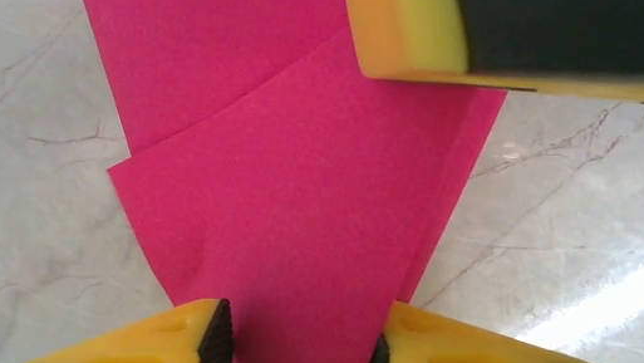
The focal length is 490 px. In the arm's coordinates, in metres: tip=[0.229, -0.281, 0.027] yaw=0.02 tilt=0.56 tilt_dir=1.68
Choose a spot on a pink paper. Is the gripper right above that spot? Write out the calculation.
Pink paper: at (289, 206)
Going straight down, the gripper lands at: (293, 325)
Error right in the picture ≈ -0.001 m
Error up in the picture ≈ 0.023 m
Picture right, in the arm's axes = (cos(yaw), sin(yaw)) = (cos(0.02), sin(0.02)) = (1.000, 0.020)
Picture up, in the arm's axes = (-sin(yaw), cos(yaw)) = (-0.020, 1.000)
Move = error right · picture right + error up · picture up = -0.001 · (1.000, 0.020) + 0.023 · (-0.020, 1.000) = (-0.001, 0.023) m
New position = tip + move = (0.229, -0.281) + (-0.001, 0.023) = (0.228, -0.258) m
Length of the move = √((-0.001)² + 0.023²) = 0.023 m
Lined up (within 0.02 m)? 0.023 ≥ 0.02, so no
